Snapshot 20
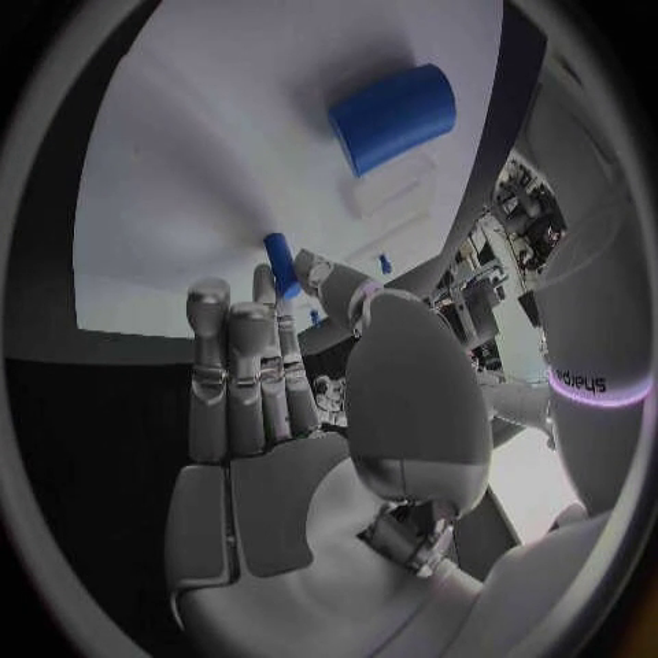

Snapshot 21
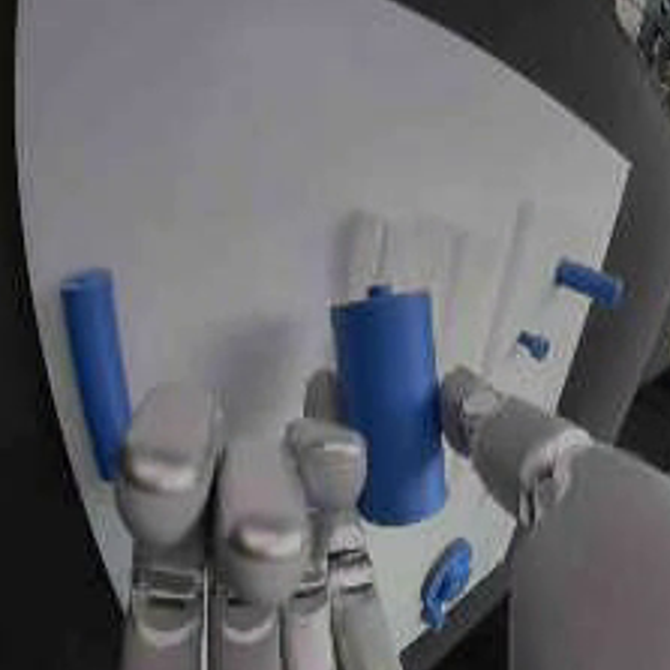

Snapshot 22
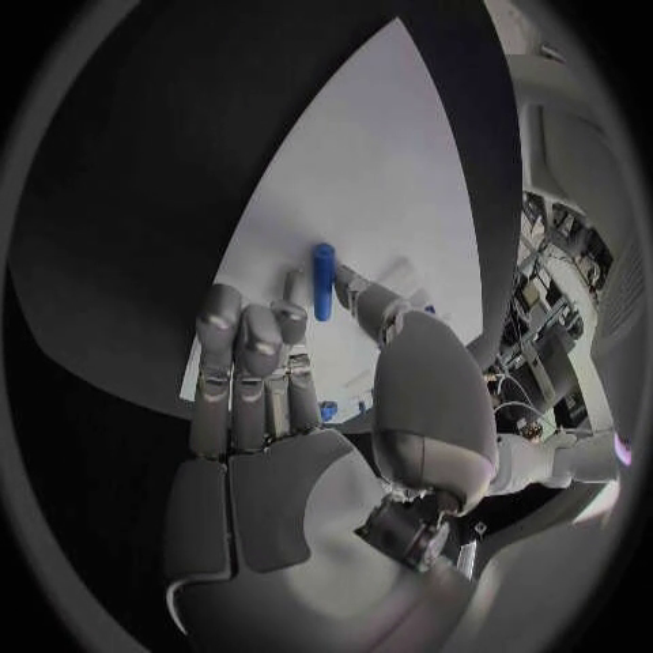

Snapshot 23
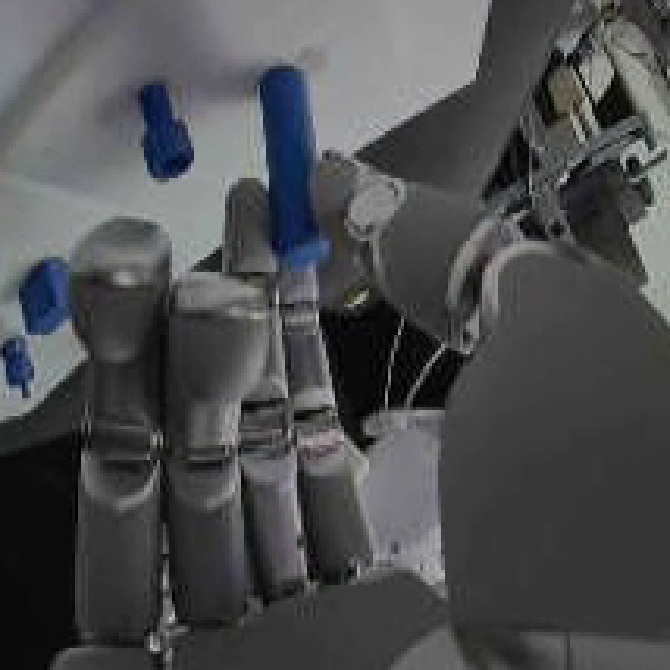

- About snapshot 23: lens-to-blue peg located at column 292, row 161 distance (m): 0.117
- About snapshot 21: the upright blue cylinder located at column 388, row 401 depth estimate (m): 0.122
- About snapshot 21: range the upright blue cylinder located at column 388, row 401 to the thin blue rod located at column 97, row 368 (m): 0.084
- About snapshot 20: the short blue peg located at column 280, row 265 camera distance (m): 0.120
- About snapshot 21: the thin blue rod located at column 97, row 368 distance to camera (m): 0.102
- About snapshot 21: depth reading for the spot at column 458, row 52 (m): 0.157
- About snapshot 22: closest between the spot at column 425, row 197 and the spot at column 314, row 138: spot at column 314, row 138
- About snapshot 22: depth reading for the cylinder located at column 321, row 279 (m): 0.119
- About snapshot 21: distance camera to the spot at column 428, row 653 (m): 0.407
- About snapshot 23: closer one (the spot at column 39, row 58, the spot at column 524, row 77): spot at column 39, row 58
